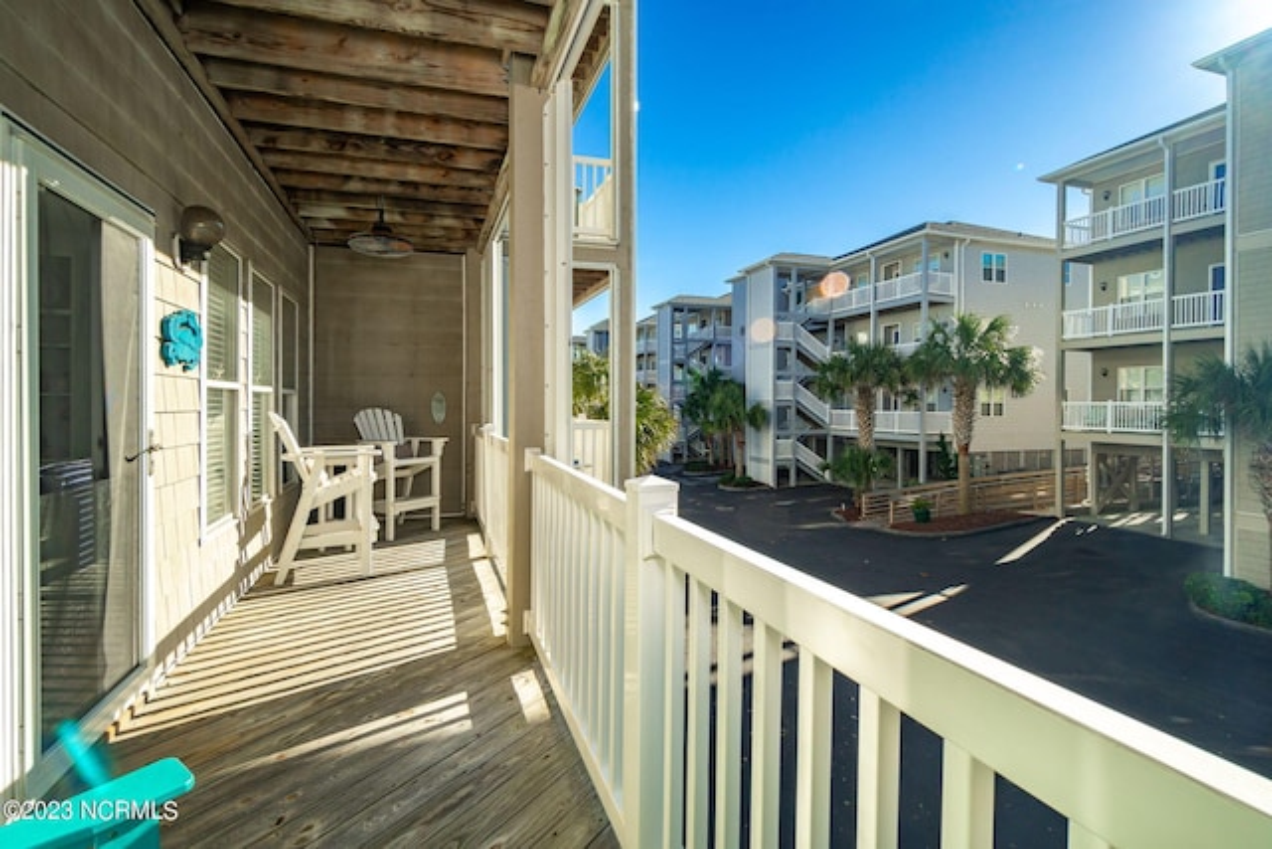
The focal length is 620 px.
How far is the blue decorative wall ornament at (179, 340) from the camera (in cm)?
275.2
